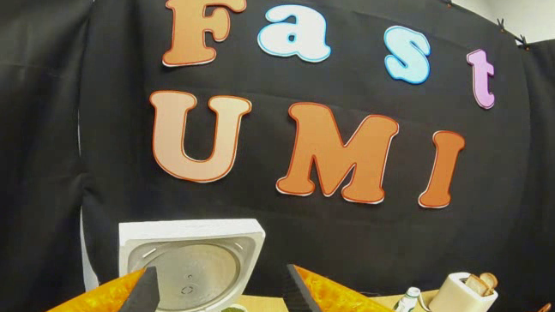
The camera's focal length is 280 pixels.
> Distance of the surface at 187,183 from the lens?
Approximately 82.5 cm
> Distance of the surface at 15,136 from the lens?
Approximately 47.9 cm
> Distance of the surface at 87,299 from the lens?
Approximately 8.6 cm
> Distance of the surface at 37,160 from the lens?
Approximately 57.5 cm
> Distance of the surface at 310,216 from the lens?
Approximately 85.3 cm
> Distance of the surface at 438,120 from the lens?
Approximately 88.9 cm
